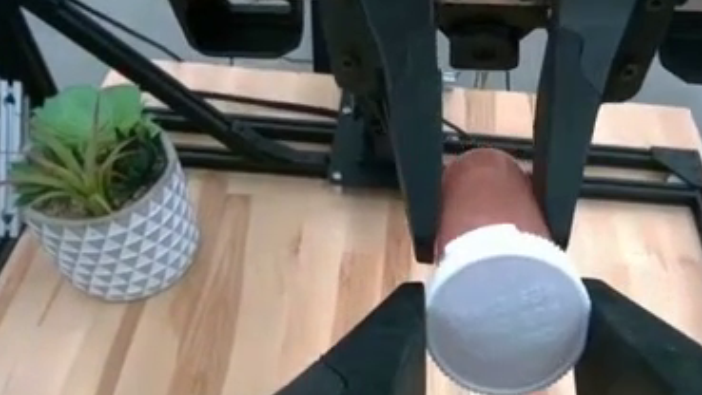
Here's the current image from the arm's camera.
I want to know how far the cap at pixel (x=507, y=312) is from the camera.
9cm
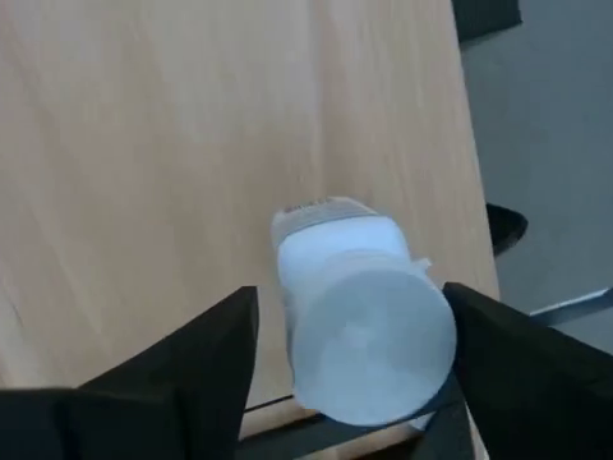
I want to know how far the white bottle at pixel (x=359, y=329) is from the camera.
9cm
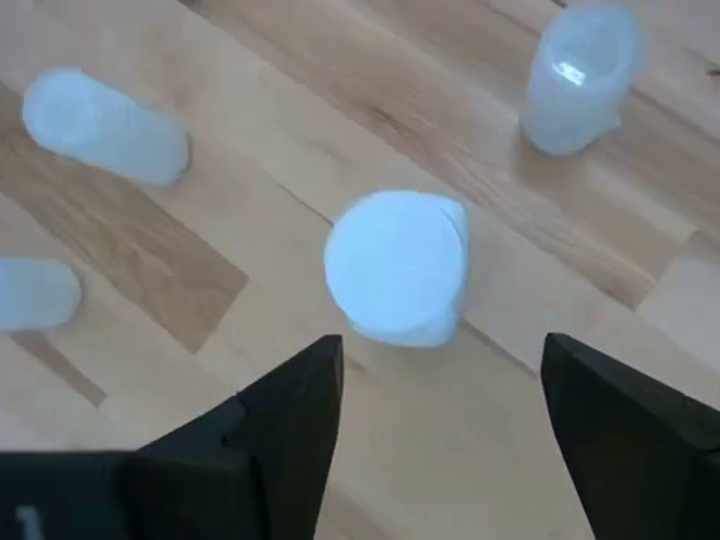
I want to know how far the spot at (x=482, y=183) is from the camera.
21cm
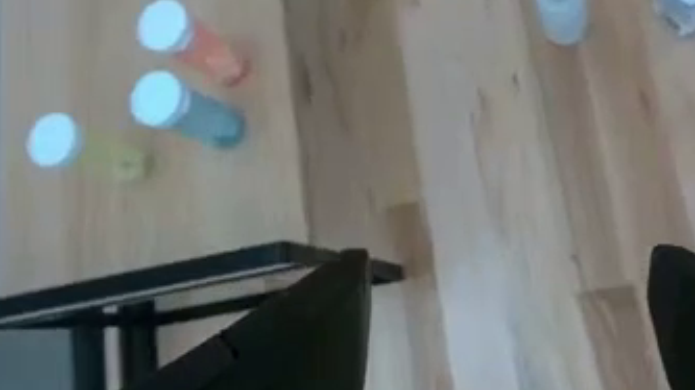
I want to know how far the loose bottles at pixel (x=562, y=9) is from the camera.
42cm
